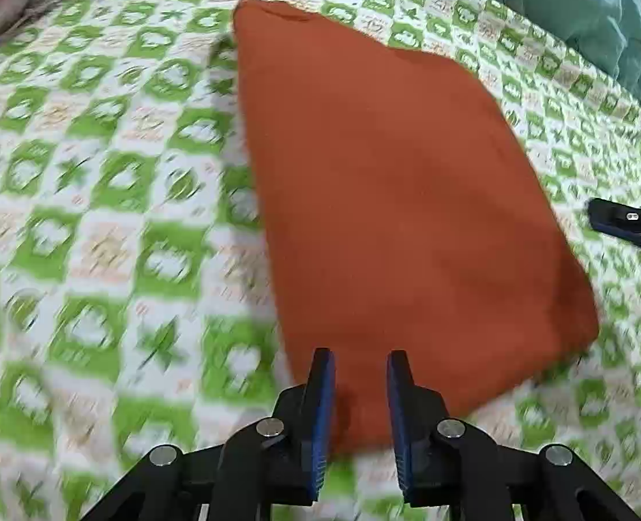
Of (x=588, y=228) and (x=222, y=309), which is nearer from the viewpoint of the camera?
(x=222, y=309)

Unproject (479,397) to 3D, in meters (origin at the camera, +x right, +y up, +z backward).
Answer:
(0.089, -0.078, -0.178)

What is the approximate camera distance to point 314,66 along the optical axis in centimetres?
22.6

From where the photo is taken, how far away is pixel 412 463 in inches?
2.71

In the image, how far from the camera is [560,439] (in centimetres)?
20.2

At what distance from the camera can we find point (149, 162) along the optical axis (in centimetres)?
20.3

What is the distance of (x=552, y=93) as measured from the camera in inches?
16.26

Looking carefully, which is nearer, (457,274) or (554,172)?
(457,274)

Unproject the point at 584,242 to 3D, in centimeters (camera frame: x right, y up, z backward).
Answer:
(28.6, 2.2, -31.2)

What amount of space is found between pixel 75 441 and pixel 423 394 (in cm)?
15.7

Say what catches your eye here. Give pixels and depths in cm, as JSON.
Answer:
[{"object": "green-and-white checked bedspread", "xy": [78, 226], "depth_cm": 17.2}, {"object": "folded rust-orange cloth", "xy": [396, 203], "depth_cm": 19.9}]

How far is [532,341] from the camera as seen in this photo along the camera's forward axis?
0.203 metres

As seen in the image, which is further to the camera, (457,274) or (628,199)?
(628,199)

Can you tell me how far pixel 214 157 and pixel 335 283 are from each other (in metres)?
0.117

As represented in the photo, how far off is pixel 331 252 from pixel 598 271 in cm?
30.9

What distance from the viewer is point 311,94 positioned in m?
0.213

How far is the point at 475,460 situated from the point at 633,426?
12.47 inches

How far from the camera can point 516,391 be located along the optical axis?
21.6cm
